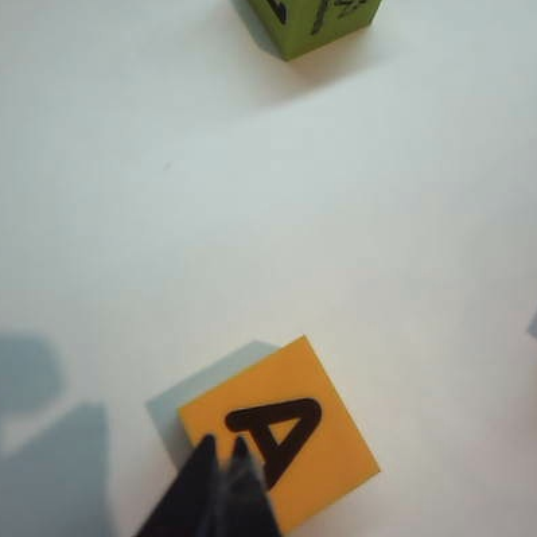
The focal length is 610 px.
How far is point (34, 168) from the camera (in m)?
0.27
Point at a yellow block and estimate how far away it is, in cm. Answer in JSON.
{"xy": [280, 403], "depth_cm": 20.1}
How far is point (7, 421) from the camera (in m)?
0.24
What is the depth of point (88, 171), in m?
0.27
